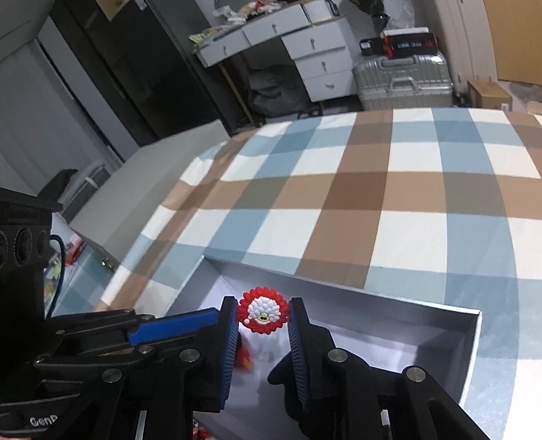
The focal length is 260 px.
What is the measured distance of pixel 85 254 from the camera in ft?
2.386

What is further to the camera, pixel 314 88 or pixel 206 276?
pixel 314 88

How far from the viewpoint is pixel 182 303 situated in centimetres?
17.2

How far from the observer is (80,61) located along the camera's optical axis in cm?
178.0

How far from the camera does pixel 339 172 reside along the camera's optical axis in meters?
0.301

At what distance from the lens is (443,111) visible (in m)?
0.308

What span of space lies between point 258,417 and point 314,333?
10.7 cm

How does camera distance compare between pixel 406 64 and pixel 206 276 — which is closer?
pixel 206 276

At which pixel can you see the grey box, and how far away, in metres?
(473, 350), 0.072 metres

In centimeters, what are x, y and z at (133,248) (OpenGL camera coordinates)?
(-21.7, -4.2, -36.9)

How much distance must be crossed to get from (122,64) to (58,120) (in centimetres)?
142.4

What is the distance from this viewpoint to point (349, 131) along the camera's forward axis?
36.3cm

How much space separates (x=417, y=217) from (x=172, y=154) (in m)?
0.468

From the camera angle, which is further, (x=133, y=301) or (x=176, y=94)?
(x=176, y=94)

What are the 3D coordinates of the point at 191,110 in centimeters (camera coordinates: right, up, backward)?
(-62.5, 88.1, -187.4)

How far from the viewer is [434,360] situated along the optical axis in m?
0.119

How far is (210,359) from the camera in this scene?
74 millimetres

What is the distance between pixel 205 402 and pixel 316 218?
0.217m
